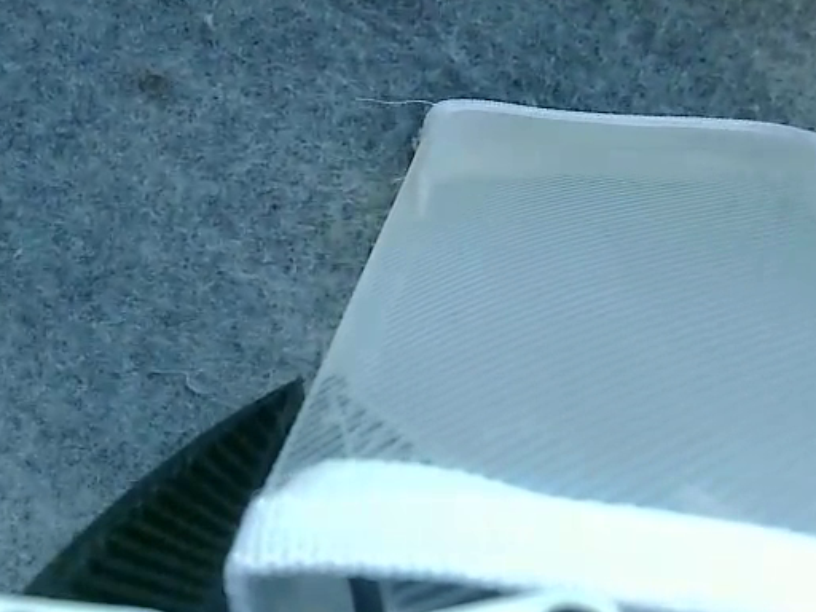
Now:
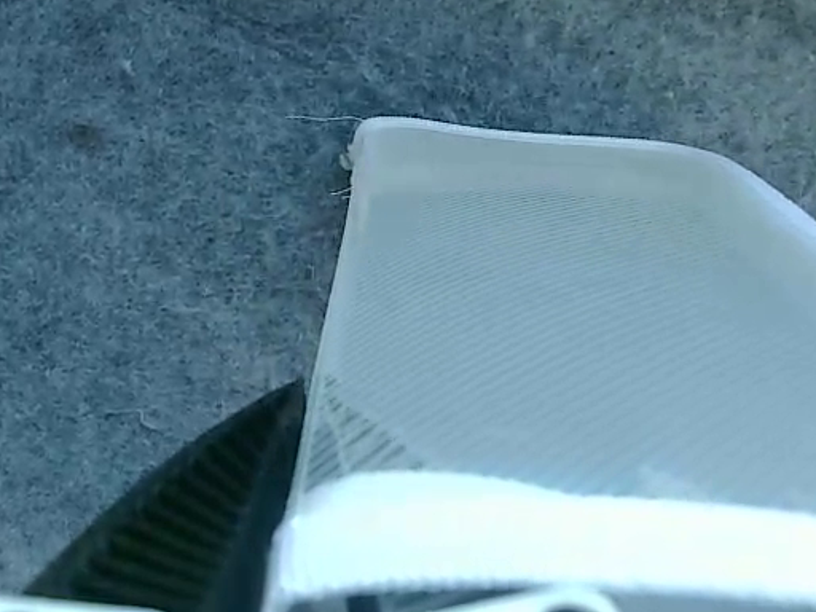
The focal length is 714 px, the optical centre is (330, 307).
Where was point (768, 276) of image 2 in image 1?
out of view
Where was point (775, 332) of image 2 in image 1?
out of view
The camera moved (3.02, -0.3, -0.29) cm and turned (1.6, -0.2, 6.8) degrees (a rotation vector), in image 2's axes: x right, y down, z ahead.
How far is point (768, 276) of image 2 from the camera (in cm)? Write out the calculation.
Match in image 1: out of view, so can't triangulate
Depth by eye ≈ 25.2 cm
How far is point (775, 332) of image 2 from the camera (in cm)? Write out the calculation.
Match in image 1: out of view, so can't triangulate
Depth by eye ≈ 24.7 cm
